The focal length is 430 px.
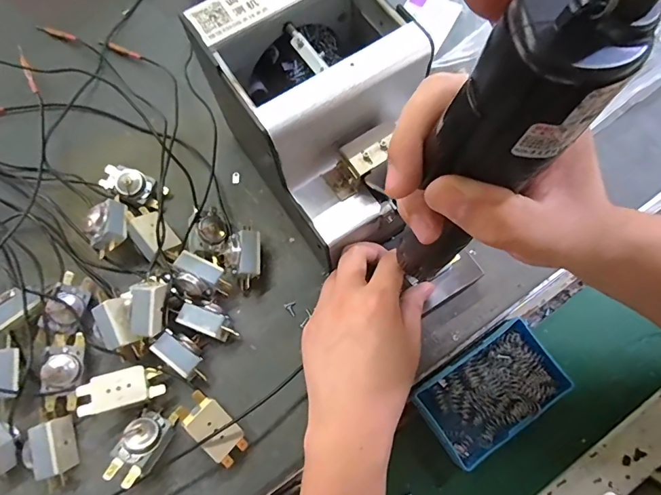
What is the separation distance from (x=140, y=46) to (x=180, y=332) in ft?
1.039

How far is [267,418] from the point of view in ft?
1.126

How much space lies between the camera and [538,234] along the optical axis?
158 millimetres

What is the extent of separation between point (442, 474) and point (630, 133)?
1.184 ft

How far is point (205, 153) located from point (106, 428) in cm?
25.6

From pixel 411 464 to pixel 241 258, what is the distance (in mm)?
226

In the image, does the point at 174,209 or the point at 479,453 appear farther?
the point at 174,209

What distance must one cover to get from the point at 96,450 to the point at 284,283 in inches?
7.78

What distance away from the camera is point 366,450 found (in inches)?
9.85

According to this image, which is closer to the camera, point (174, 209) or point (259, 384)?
point (259, 384)

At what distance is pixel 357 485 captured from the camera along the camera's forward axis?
9.84 inches

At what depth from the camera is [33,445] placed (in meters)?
0.311

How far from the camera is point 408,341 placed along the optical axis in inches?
11.22

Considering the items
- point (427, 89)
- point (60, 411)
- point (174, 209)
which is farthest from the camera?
point (174, 209)

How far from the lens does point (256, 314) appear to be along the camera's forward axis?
369 mm

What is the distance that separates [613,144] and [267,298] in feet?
1.187

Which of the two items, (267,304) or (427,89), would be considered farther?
(267,304)

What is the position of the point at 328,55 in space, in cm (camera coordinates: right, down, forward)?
(-0.1, -16.2, 36.0)

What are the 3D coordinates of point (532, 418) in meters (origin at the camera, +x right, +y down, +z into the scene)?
(0.160, 0.136, 0.338)

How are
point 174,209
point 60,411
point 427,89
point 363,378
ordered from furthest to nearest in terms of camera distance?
point 174,209 → point 60,411 → point 363,378 → point 427,89

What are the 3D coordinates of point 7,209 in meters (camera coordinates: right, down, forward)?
(-0.294, -0.035, 0.388)

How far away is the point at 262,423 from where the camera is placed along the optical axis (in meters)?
0.341

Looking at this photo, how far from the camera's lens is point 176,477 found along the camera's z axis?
0.328 meters
